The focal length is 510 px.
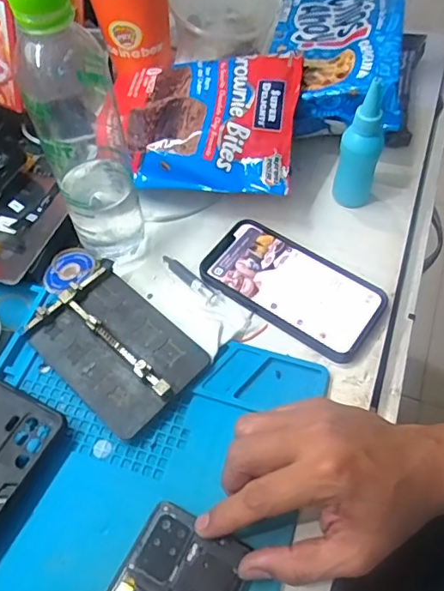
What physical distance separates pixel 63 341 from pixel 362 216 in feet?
0.953

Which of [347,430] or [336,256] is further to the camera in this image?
[336,256]

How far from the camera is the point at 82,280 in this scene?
0.431 m

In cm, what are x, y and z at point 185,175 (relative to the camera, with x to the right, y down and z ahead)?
(-3.4, -11.1, 47.3)

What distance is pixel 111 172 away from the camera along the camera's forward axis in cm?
43.8

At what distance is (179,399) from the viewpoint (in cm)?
38.6

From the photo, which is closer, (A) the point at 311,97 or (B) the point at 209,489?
(B) the point at 209,489

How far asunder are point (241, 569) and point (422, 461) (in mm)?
130

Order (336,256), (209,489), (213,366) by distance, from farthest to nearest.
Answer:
(336,256)
(213,366)
(209,489)

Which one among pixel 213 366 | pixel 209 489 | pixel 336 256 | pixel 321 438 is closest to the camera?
pixel 321 438

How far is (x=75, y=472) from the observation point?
362 mm

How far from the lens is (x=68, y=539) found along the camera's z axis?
0.338m

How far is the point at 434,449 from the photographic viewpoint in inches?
13.20

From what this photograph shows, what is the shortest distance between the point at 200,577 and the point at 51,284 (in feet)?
0.852

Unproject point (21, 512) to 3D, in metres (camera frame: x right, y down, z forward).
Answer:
(-0.134, 0.146, 0.346)

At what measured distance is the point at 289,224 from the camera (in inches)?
18.60

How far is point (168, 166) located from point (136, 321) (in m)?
0.155

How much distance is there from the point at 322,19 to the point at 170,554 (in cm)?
53.6

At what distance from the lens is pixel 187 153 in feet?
1.538

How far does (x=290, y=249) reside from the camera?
44.8cm

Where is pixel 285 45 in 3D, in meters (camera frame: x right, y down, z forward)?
(0.066, -0.260, 0.534)

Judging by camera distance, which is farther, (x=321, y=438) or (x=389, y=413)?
(x=389, y=413)

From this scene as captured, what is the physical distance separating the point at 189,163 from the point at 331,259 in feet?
0.511
